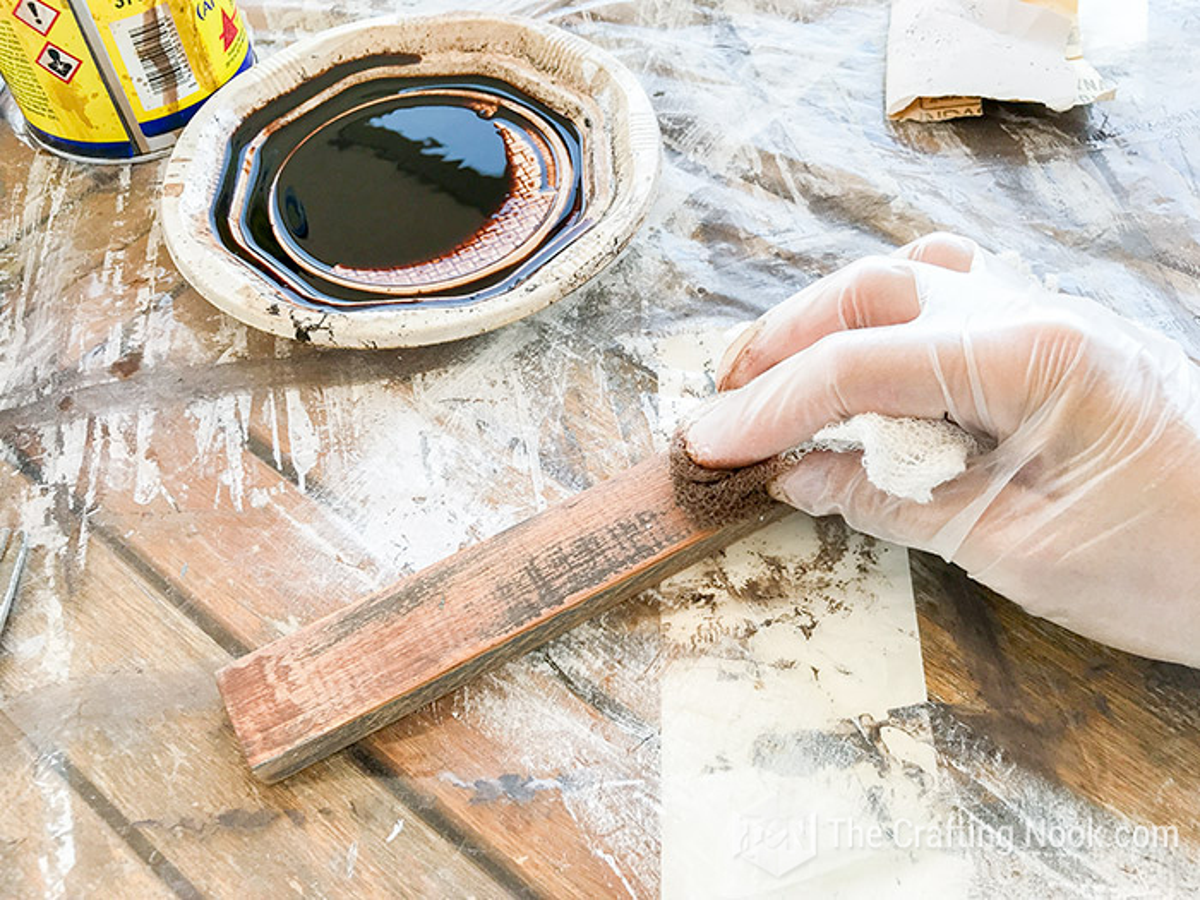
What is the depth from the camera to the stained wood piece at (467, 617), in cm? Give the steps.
Opposite edges: (238, 738), (782, 466)
Real span parallel to the image plane: about 16.0 cm
Apparent span = sqrt((782 - 238)^2 + (738 - 466)^2) = 608 px
Focal length: about 1040 px
Depth = focal length * real span / apparent span = 1040 * 16.0 / 608 = 27.4 cm
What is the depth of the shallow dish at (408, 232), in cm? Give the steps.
Opposite edges: (163, 172), (659, 172)
Real span parallel to the image plane: about 17.1 cm
Apparent span = 659 - 163 = 496 px
Depth = focal length * real span / apparent span = 1040 * 17.1 / 496 = 35.9 cm
